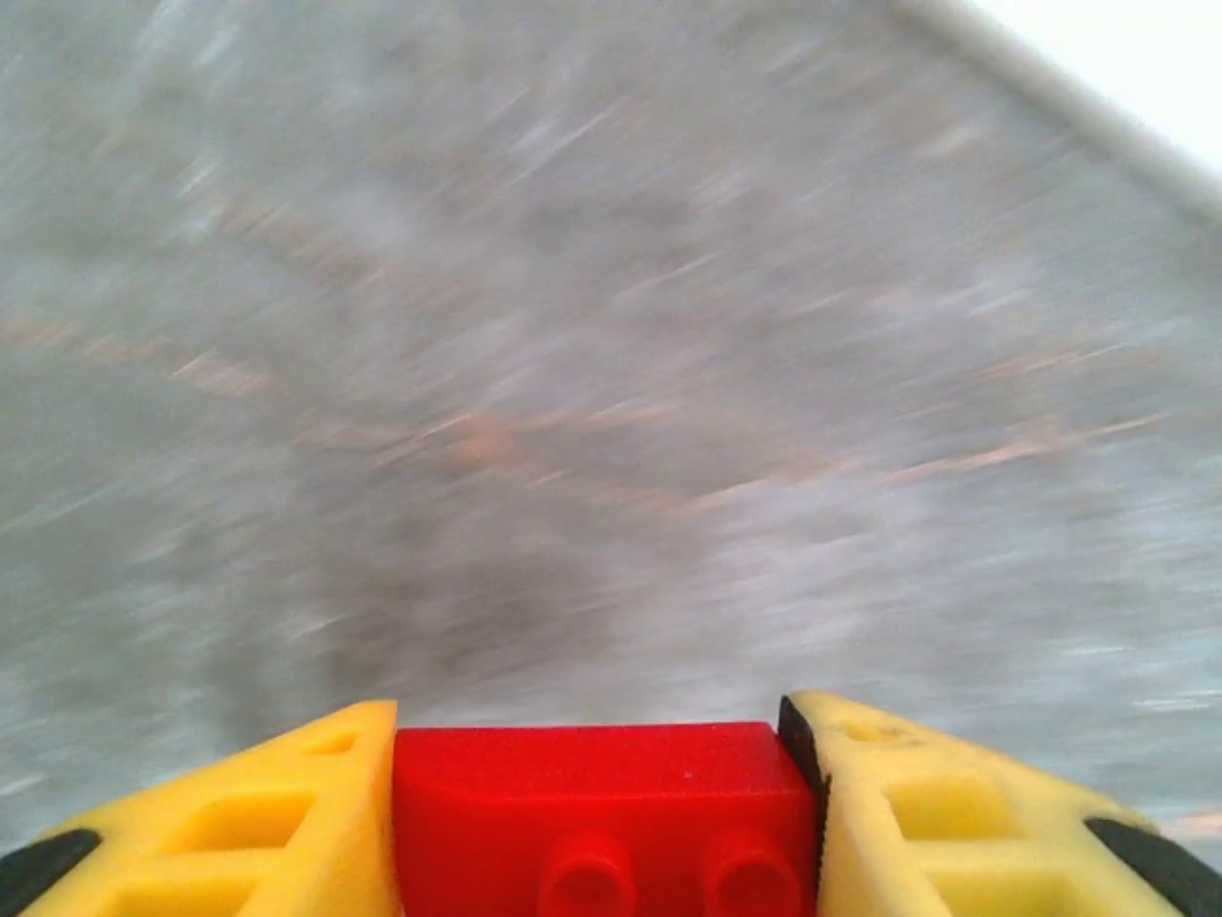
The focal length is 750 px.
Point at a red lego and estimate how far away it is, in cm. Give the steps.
Pixel: (575, 820)
Edges: (394, 819), (814, 819)
Size in pixels = 814 - 394 = 420 px
Physical size ≈ 4.2 cm
Depth = focal length × physical size / size in pixels = 750 × 4.2 / 420 = 7.5 cm
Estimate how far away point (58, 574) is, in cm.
11.8
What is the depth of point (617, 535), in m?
0.143
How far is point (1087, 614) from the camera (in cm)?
17.3
